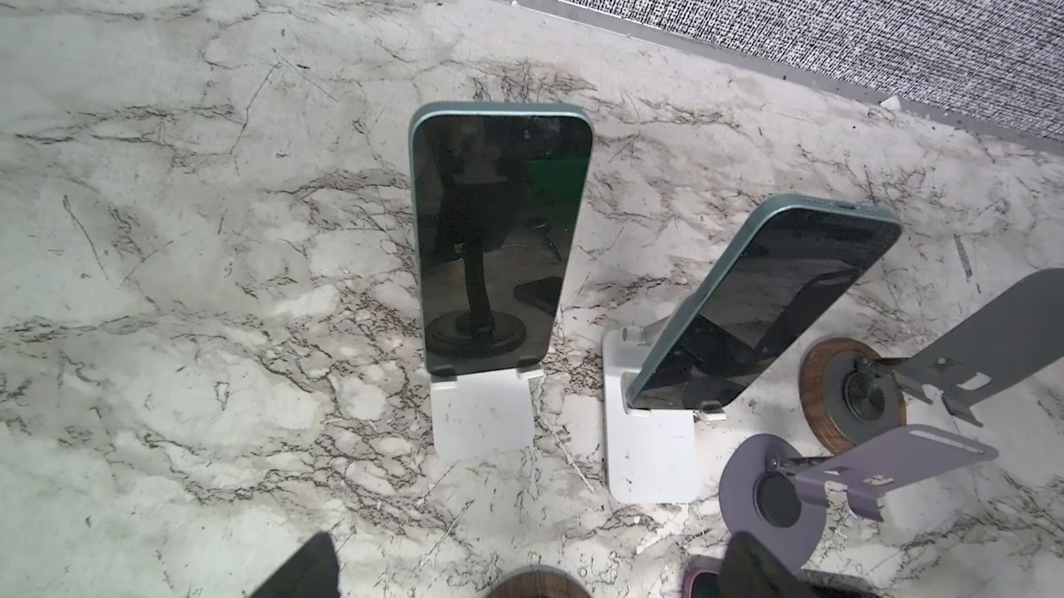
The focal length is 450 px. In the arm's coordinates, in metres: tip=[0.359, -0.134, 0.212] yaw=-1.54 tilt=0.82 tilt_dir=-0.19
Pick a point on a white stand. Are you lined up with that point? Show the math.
White stand: at (484, 418)
Where the gripper would land if lowered straight down: (448, 492)
Error right in the picture ≈ 0.020 m
Error up in the picture ≈ 0.041 m
Picture right, in the arm's axes = (cos(yaw), sin(yaw)) = (cos(-1.54), sin(-1.54)) = (0.031, -1.000)
Picture up, in the arm's axes = (-sin(yaw), cos(yaw)) = (1.000, 0.031)
Move = error right × picture right + error up × picture up = 0.020 × (0.031, -1.000) + 0.041 × (1.000, 0.031) = (0.042, -0.019) m
Goal = tip + move = (0.359, -0.134) + (0.042, -0.019) = (0.401, -0.153) m
Length of the move = √(0.042² + (-0.019)²) = 0.046 m
Lined up (within 0.02 m)? 0.046 ≥ 0.02, so no
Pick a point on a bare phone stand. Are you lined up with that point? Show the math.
Bare phone stand: at (1053, 311)
Where the gripper would land if lowered straight down: (448, 492)
Error right in the picture ≈ 0.317 m
Error up in the picture ≈ 0.090 m
Picture right, in the arm's axes = (cos(yaw), sin(yaw)) = (cos(-1.54), sin(-1.54)) = (0.031, -1.000)
Picture up, in the arm's axes = (-sin(yaw), cos(yaw)) = (1.000, 0.031)
Move = error right × picture right + error up × picture up = 0.317 × (0.031, -1.000) + 0.090 × (1.000, 0.031) = (0.100, -0.314) m
Goal = tip + move = (0.359, -0.134) + (0.100, -0.314) = (0.459, -0.448) m
Length of the move = √(0.100² + (-0.314)²) = 0.330 m
Lined up (within 0.02 m)? 0.330 ≥ 0.02, so no
